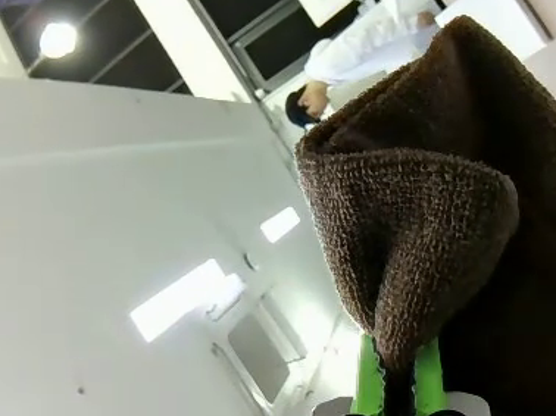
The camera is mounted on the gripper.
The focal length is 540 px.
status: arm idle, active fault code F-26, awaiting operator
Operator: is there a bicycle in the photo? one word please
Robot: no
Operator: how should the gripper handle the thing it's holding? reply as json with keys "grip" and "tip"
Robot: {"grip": "pinch it firmly between the fingers", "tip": "it's soft and floppy, so move slowly and let it hang freely"}
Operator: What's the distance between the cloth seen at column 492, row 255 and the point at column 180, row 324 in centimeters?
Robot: ~278 cm
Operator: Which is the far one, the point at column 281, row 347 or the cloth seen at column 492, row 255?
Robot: the point at column 281, row 347
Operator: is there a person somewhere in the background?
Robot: yes, there's a dark-haired person in white near the top.
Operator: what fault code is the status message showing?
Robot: fault code F-26
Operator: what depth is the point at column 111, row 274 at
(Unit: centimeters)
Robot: ~255 cm
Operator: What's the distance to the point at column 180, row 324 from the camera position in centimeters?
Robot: ~277 cm
